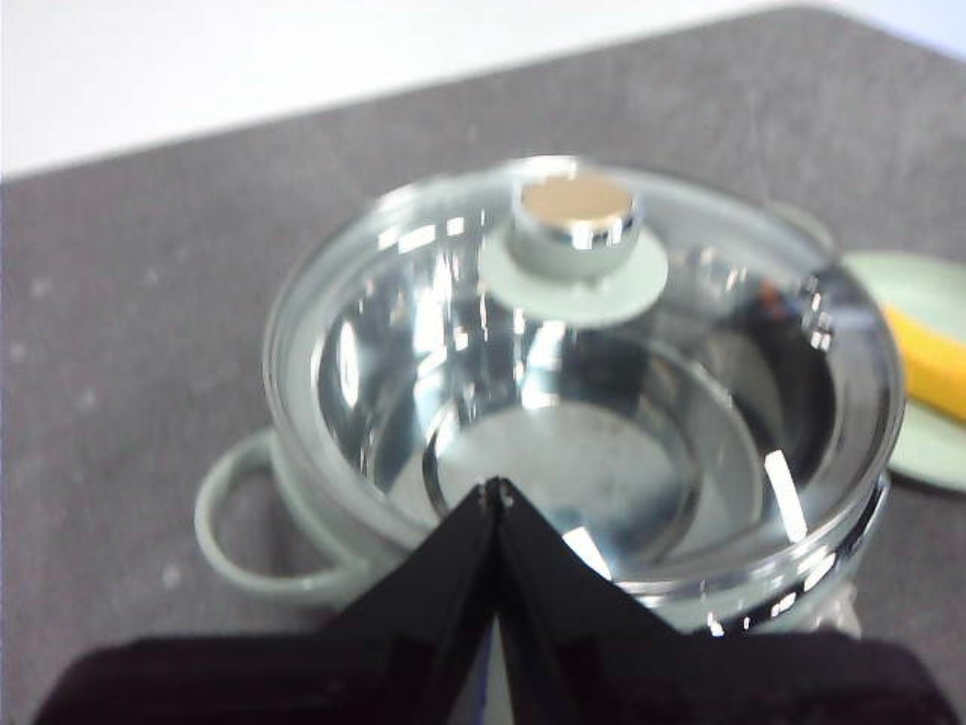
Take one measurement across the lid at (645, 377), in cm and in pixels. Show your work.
True size ≈ 23.5 cm
Edges: (273, 318), (896, 417)
Apparent size = √((896 − 273)² + (417 − 318)²) = 631 px
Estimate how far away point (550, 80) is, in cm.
72.9
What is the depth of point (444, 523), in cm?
10.9
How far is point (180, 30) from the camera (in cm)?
62.0
